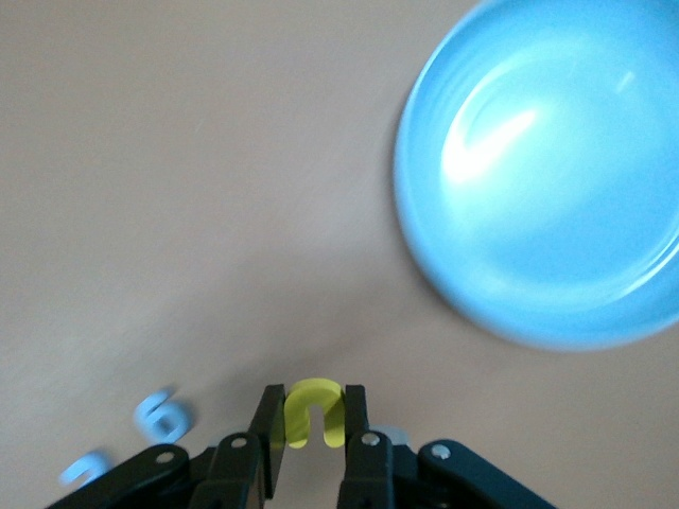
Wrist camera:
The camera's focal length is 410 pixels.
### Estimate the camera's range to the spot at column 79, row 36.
248 mm

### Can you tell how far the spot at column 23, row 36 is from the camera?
249 mm

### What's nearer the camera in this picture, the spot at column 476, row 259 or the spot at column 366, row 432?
the spot at column 366, row 432

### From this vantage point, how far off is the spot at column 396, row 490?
103 mm

